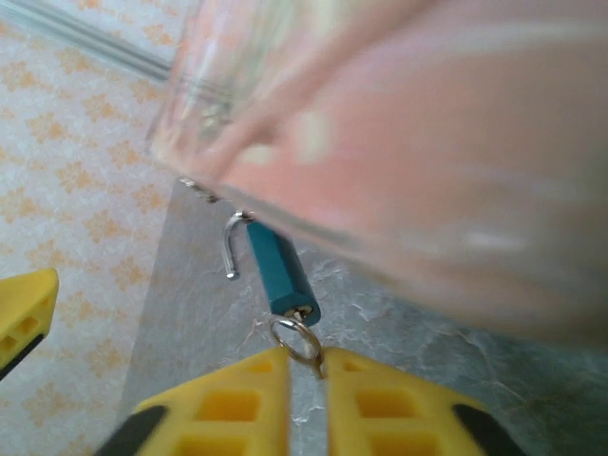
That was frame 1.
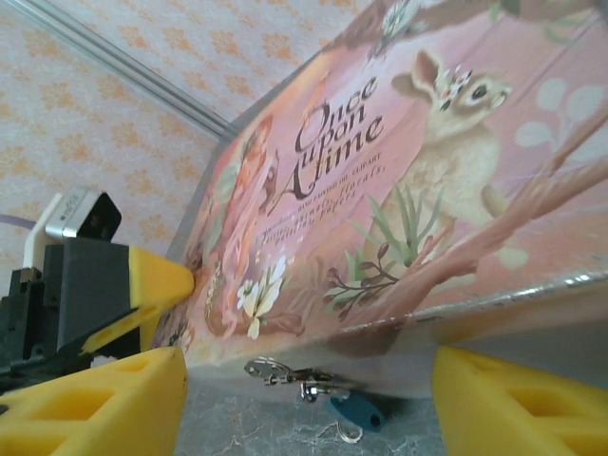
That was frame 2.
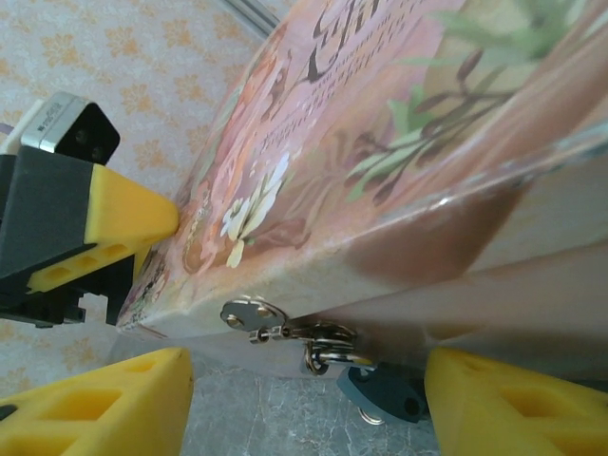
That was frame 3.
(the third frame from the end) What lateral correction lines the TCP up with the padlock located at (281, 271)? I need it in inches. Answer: Left by 0.3 inches
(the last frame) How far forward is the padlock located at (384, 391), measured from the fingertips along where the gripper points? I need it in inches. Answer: Around 0.3 inches
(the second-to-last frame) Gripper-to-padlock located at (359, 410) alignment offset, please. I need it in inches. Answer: Right by 0.9 inches, then down by 2.8 inches
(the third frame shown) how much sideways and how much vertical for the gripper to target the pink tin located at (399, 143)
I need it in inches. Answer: Right by 0.5 inches, then up by 2.3 inches
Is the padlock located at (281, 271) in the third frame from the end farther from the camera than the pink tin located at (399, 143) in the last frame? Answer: Yes
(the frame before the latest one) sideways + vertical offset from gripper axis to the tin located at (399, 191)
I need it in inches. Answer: Right by 1.0 inches, then up by 1.3 inches
